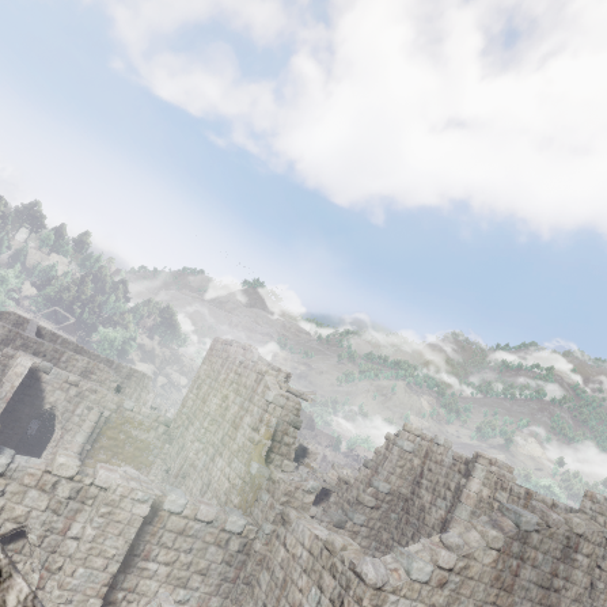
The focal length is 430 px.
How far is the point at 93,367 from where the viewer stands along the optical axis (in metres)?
28.8

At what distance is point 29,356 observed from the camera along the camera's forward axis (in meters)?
23.7

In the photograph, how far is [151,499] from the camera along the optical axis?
1276 centimetres

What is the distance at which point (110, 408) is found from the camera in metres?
25.6

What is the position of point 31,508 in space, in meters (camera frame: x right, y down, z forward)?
(-7.40, 5.62, 11.62)

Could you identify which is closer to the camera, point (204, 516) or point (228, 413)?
point (204, 516)

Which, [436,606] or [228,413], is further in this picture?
[228,413]

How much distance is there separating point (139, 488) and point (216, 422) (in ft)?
34.2

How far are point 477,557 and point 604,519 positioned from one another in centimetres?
629

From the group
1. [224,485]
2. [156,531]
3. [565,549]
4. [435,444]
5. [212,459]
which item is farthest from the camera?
[435,444]

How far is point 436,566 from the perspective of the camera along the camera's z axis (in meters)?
11.8

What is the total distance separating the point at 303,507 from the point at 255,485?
8.64 feet

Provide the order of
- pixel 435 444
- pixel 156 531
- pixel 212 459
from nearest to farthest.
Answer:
1. pixel 156 531
2. pixel 212 459
3. pixel 435 444

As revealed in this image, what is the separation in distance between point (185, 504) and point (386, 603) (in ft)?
20.9

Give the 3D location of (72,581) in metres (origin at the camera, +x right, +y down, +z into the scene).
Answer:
(-6.35, 7.68, 11.80)

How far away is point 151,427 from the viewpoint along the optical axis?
2669 centimetres

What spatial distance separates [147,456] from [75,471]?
1558cm

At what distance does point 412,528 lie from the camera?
21.7 meters

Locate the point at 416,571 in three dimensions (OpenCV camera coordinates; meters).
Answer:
(2.87, 6.93, 11.42)

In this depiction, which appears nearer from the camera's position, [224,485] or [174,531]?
[174,531]

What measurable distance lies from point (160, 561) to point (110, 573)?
151 centimetres

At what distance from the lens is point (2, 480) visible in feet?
37.1

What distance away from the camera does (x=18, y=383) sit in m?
21.4
